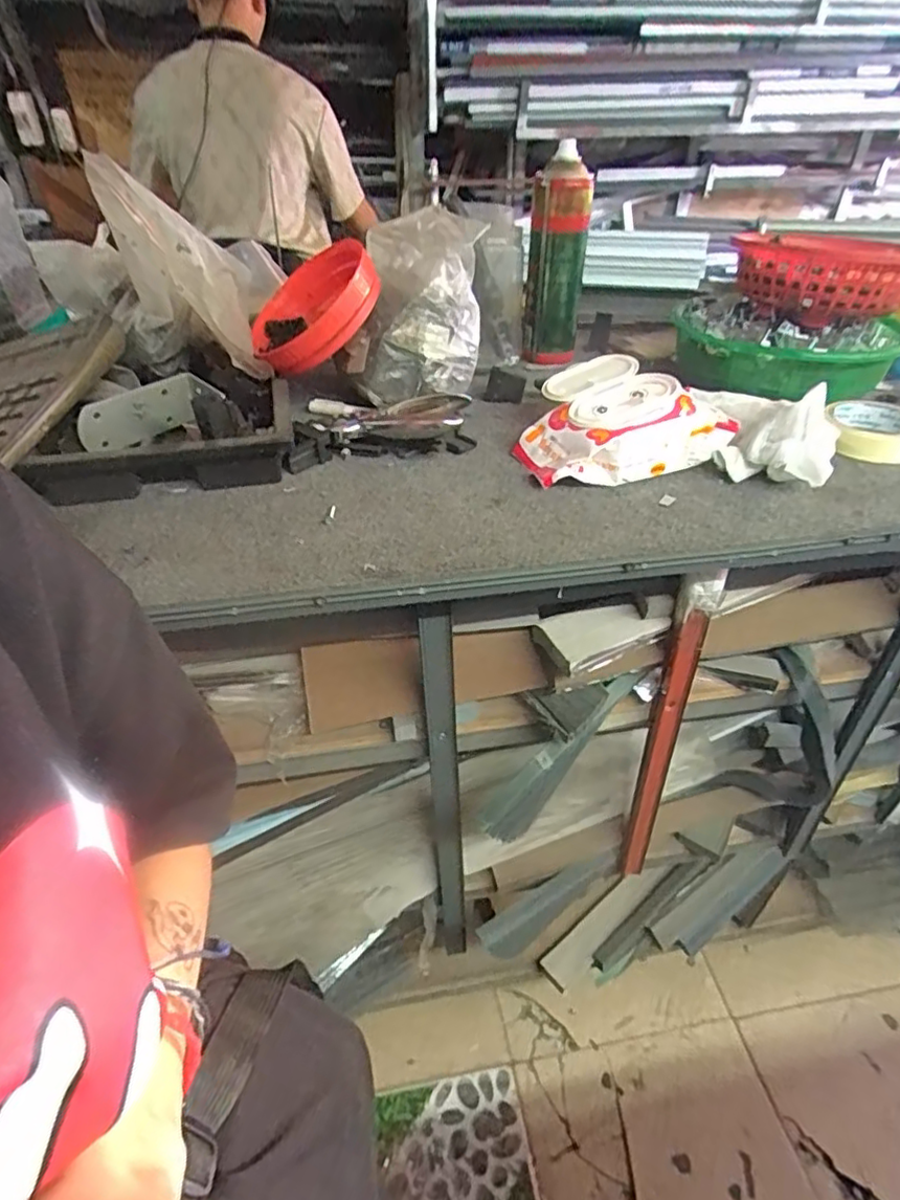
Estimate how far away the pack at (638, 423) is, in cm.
57.1
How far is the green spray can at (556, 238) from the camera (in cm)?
72.0
